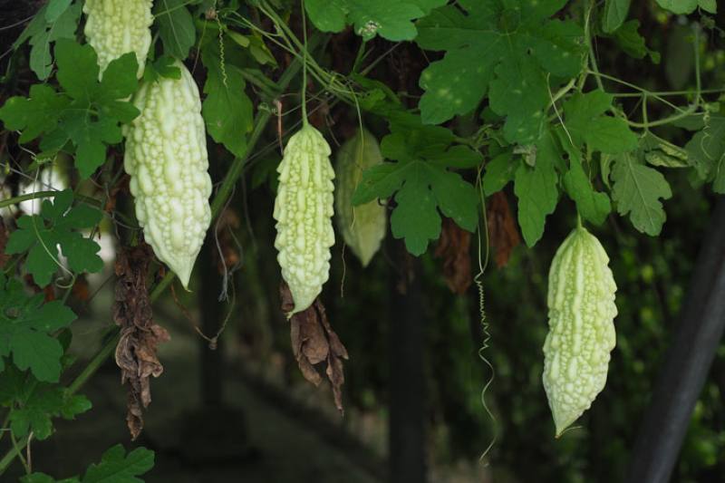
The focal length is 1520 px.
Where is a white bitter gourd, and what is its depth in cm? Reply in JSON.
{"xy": [170, 170], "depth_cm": 128.9}
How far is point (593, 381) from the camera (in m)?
1.360
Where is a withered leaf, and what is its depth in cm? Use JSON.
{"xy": [137, 332], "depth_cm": 139.3}
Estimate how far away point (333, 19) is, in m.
1.277
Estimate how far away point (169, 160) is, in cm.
129.0
